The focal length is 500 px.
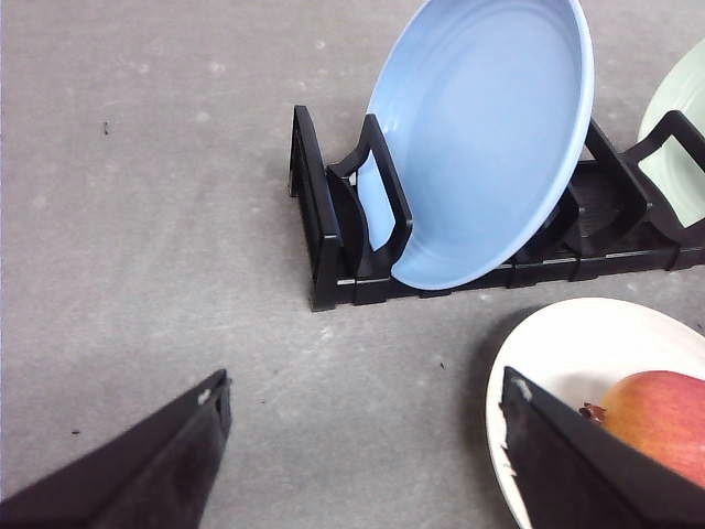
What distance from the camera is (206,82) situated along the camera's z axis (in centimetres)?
47.5

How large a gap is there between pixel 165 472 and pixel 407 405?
0.242 metres

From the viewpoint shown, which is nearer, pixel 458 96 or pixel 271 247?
pixel 458 96

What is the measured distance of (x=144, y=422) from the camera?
0.317ft

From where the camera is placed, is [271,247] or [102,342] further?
[271,247]

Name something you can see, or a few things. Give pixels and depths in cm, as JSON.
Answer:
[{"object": "plate", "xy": [573, 343], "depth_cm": 35.2}, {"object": "pomegranate", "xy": [661, 419], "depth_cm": 25.9}]

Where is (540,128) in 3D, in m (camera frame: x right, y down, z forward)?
(0.096, -0.075, 0.278)

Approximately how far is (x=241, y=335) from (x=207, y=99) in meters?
0.247

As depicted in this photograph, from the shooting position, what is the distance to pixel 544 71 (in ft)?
0.925

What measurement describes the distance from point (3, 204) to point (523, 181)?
35.4cm

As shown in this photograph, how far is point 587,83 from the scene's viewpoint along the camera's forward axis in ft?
0.799

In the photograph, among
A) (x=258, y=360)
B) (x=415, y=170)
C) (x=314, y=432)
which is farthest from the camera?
(x=415, y=170)

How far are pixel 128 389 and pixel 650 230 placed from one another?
408 mm

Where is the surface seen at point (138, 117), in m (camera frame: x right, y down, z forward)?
(-0.196, -0.126, 0.431)

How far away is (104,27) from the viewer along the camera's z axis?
50.0cm

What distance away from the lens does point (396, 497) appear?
0.932ft

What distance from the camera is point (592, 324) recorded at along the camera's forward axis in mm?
357

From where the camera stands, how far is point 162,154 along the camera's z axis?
1.347 ft
